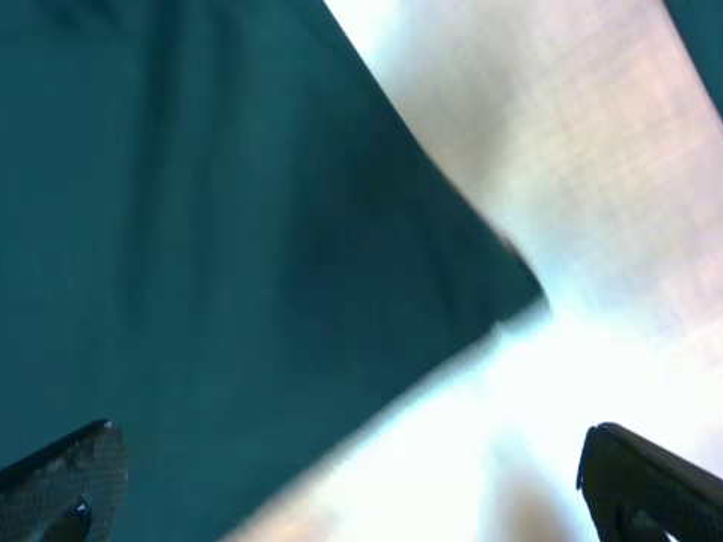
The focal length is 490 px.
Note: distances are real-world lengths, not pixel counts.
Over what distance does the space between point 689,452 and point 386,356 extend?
223 mm

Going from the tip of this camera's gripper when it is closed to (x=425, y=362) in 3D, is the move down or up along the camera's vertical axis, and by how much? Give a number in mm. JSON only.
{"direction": "down", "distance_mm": 22}

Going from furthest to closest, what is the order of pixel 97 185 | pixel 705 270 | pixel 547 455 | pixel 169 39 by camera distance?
pixel 547 455, pixel 705 270, pixel 97 185, pixel 169 39

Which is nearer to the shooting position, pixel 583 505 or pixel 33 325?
pixel 33 325

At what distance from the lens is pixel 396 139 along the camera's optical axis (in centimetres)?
25.4

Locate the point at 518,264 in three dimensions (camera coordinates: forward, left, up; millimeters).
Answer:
(282, -90, 4)

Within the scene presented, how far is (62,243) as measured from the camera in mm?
275

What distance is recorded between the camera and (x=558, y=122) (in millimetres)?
252

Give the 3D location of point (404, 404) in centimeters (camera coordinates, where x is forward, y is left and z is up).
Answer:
(31.8, -2.8, -8.7)

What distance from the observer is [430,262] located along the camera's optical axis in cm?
28.1

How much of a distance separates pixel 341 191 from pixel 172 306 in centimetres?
12.3

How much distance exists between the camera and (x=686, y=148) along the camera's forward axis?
25.7 cm

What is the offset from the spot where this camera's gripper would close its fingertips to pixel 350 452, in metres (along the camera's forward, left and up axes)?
(0.239, 0.006, -0.090)

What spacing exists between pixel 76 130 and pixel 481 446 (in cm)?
31.1

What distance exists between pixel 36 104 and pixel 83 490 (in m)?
0.239

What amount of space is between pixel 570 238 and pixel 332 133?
0.145 metres

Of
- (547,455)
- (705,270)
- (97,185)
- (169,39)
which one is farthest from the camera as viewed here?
(547,455)

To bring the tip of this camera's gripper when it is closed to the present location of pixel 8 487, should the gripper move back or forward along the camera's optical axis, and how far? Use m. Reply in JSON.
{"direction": "back", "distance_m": 0.030}

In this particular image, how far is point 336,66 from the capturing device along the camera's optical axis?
0.241 meters

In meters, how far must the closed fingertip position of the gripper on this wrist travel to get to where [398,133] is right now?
0.192

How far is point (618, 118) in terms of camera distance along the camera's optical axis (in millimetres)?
251

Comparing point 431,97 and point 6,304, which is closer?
point 431,97

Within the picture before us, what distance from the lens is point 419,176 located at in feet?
0.860

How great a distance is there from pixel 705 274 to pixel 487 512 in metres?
0.217

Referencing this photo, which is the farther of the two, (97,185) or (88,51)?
(97,185)

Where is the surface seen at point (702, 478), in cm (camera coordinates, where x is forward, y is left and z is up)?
(6.9, -4.8, -2.9)

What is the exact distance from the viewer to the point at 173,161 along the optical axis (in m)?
0.258
